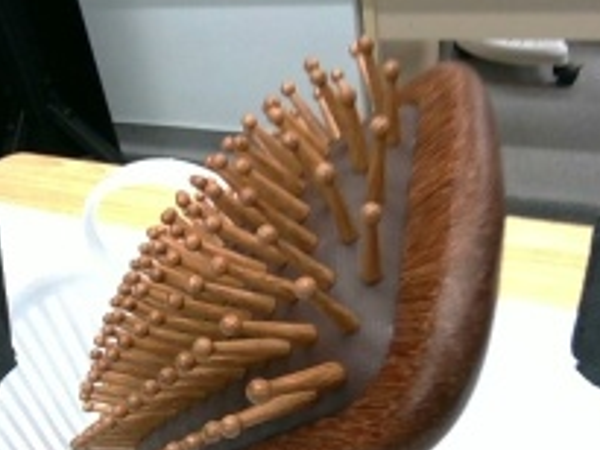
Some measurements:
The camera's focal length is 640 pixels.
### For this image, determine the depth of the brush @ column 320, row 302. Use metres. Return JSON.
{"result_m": 0.085}

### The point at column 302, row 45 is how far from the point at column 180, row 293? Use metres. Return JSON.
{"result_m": 1.367}

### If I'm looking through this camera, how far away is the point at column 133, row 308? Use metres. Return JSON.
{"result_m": 0.122}

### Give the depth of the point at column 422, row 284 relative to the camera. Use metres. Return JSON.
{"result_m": 0.091}

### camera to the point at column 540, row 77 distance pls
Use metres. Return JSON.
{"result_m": 1.791}

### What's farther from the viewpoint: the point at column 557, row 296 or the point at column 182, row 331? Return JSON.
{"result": "point at column 557, row 296"}

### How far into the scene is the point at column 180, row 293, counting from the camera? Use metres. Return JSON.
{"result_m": 0.096}

